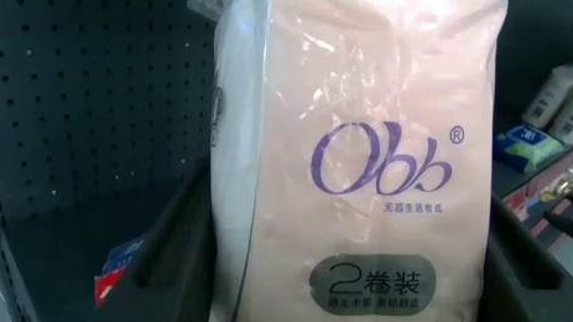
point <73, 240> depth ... 0.479 m
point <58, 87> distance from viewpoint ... 0.458 m
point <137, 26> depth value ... 0.482 m
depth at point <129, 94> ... 0.514 m
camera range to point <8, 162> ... 0.461 m
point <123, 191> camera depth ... 0.564 m
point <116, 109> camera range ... 0.513 m
